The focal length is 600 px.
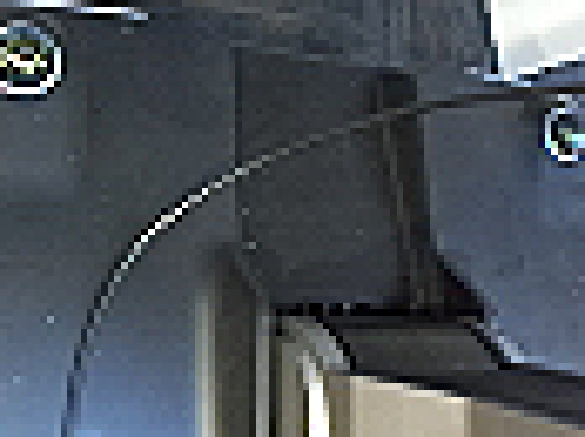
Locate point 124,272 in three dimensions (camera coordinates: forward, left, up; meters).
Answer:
(0.417, 0.119, -0.039)

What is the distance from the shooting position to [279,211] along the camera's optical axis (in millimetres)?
528

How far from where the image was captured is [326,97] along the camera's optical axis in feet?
1.969

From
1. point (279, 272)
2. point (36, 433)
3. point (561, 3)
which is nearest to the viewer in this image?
point (36, 433)

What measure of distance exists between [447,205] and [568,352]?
18.7 centimetres

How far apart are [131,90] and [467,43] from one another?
0.729 metres

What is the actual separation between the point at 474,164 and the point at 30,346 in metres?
0.441

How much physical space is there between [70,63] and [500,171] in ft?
1.391

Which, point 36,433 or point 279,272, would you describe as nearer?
point 36,433

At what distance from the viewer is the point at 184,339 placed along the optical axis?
0.431 m

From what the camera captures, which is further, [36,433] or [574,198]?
[574,198]

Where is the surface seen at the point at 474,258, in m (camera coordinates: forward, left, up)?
(0.592, -0.162, -0.037)

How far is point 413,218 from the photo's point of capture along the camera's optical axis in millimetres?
590

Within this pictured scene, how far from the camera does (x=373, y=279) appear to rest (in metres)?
0.560

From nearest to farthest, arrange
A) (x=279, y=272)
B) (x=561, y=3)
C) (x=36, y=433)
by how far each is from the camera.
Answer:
(x=36, y=433) < (x=279, y=272) < (x=561, y=3)

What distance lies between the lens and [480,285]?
58.9 centimetres

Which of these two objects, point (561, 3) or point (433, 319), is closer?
point (433, 319)

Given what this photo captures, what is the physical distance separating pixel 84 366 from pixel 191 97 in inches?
8.76

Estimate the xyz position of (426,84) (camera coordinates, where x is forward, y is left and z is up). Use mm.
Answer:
(613, -126, 130)

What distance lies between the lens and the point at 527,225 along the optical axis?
2.093 ft

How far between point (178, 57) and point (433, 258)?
28.7cm

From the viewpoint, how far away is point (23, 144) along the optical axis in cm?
39.6

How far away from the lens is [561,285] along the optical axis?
2.114 feet
